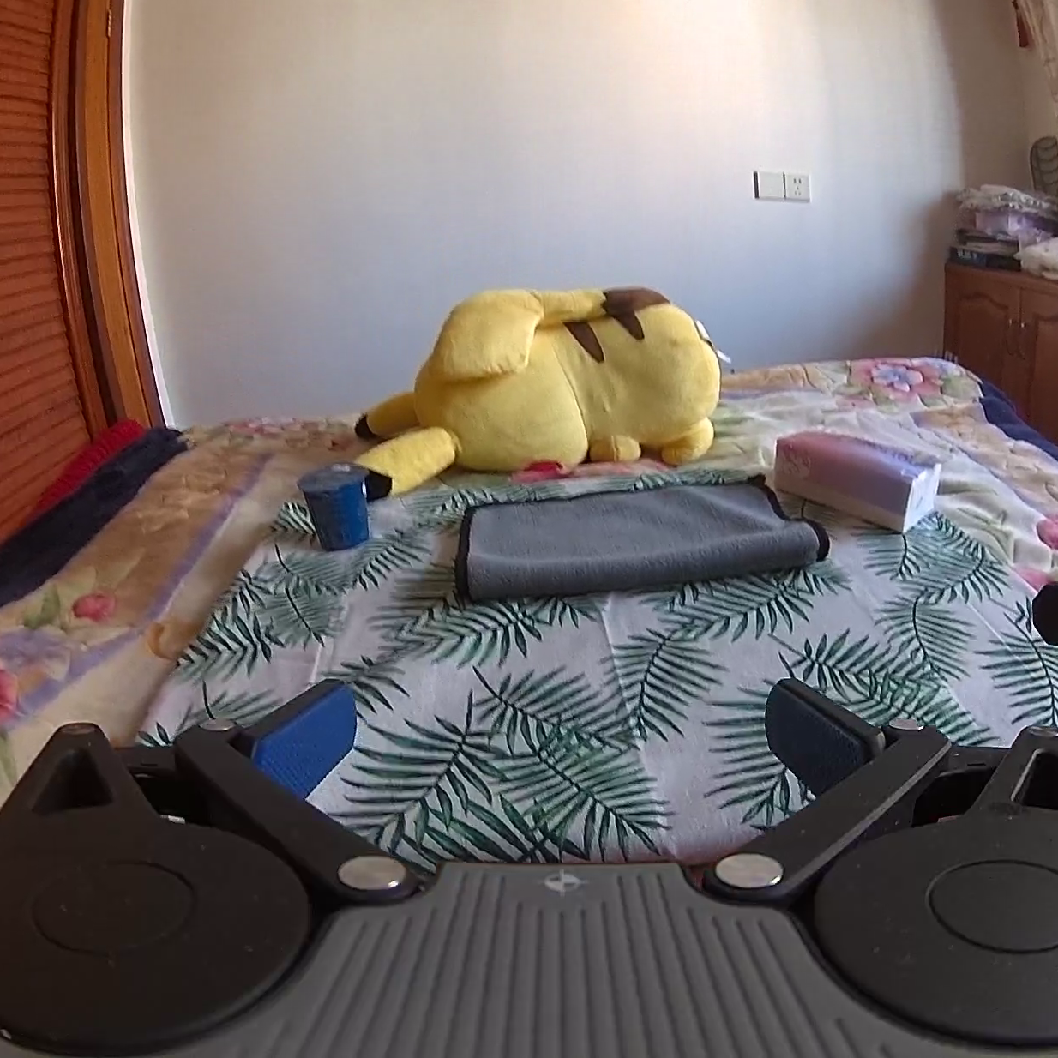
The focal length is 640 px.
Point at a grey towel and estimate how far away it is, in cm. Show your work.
Location: (628, 540)
Endpoints: (455, 559), (816, 523)
Span in pixels = sqrt((816 - 455)^2 + (559 - 523)^2) = 363 px
Real span: about 28.5 cm
Depth = focal length * real span / span in pixels = 640 * 28.5 / 363 = 50.2 cm
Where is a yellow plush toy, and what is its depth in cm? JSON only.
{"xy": [568, 390], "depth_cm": 74.8}
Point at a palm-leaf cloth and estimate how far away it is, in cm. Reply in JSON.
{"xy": [560, 682], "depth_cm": 38.4}
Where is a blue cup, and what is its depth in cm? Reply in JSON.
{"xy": [337, 506], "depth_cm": 54.4}
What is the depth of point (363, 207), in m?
1.509
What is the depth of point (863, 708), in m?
0.333
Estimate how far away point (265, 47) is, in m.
1.244
